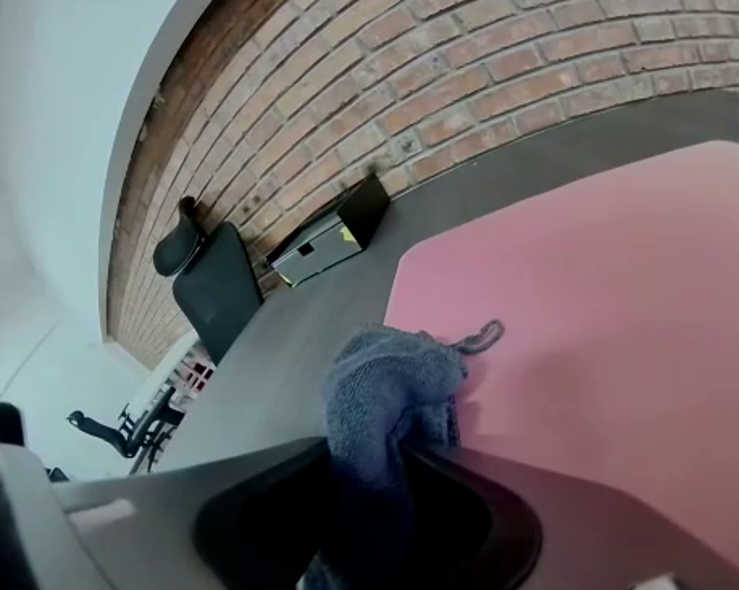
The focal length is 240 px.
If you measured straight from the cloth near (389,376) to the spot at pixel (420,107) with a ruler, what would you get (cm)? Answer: ~55.9cm
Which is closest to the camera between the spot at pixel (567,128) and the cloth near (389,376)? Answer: Pretty sure it's the cloth near (389,376).
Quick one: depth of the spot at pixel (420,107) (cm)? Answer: About 44.3cm from the camera.
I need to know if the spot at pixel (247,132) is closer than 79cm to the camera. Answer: Yes.
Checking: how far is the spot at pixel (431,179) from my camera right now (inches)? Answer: 20.7in.
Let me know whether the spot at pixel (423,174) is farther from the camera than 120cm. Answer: No.
